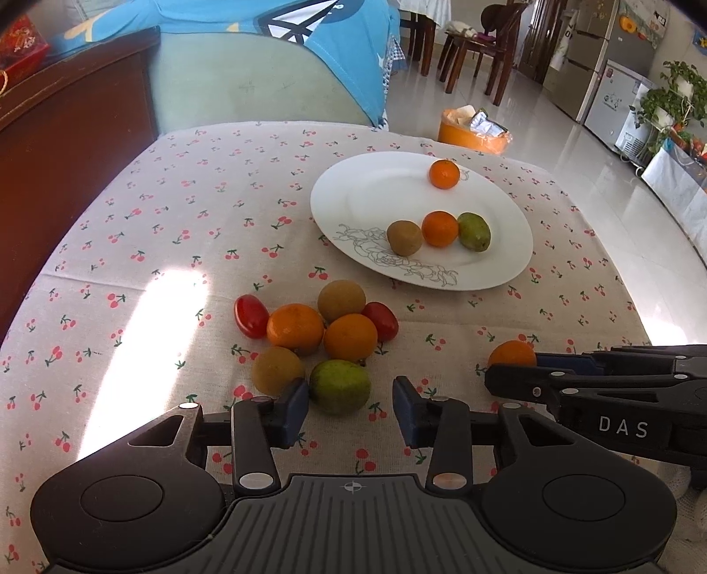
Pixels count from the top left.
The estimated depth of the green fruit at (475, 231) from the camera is 9.8in.
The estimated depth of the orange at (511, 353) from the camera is 7.0in.
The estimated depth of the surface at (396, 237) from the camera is 9.4in.
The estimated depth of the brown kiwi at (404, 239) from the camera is 9.3in.
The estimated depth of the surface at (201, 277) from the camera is 8.8in.
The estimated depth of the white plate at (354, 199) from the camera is 11.5in.
